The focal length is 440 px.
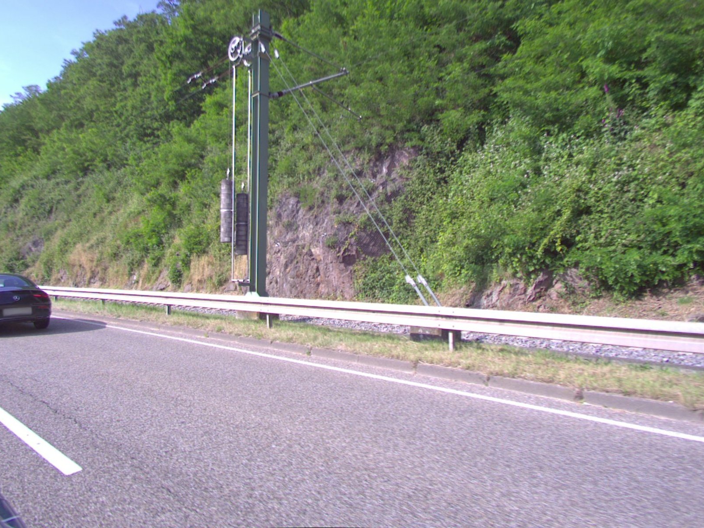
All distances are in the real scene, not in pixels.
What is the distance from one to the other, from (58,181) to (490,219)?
50.5 metres

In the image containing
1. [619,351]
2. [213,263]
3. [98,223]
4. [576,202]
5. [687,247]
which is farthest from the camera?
[98,223]

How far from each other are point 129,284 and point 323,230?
17.7 m

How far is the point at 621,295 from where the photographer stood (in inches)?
486

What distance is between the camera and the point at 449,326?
6304 mm

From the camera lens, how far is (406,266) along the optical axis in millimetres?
17914

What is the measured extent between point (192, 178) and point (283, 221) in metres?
9.68

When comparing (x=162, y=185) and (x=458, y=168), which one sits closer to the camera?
(x=458, y=168)

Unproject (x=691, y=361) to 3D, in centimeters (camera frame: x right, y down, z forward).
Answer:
(472, 131, 647)

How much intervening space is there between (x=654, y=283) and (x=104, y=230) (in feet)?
120

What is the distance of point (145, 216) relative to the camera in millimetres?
31511

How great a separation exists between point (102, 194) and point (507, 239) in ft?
119

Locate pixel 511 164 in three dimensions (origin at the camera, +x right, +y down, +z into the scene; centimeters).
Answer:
(576, -349, 1631)

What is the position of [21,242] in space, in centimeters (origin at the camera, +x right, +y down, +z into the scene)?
(-3453, -223, 4368)

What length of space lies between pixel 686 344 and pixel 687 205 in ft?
26.8

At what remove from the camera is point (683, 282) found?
1170cm

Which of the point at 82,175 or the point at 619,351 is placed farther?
the point at 82,175

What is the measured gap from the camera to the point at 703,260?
36.7 feet

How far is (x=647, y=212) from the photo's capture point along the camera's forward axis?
40.6ft

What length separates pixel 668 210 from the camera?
11413mm

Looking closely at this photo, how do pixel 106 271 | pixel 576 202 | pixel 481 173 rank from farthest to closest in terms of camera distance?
1. pixel 106 271
2. pixel 481 173
3. pixel 576 202

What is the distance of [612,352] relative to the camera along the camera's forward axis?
7.15 metres
